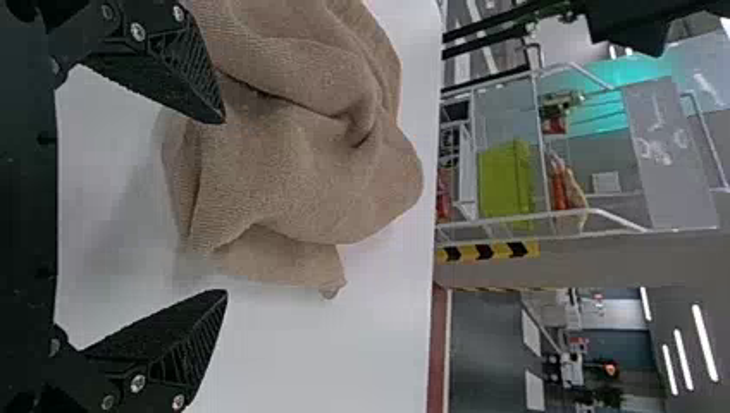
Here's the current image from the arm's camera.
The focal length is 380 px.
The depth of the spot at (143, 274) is 0.2 meters.
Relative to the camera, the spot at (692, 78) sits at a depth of 2.2 meters.
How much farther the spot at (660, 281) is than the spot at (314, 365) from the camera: 1.9 meters.
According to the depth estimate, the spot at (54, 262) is 0.1 meters from the camera.
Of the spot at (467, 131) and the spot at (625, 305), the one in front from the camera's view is the spot at (467, 131).
